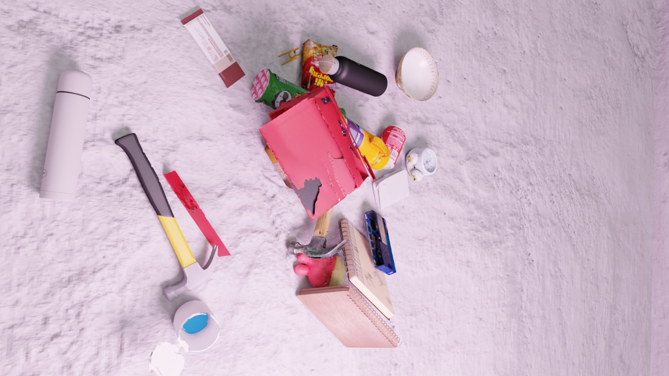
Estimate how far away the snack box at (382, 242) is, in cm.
119.7
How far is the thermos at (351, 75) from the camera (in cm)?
114.3
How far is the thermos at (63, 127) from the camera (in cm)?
81.6
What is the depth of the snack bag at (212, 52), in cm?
99.4
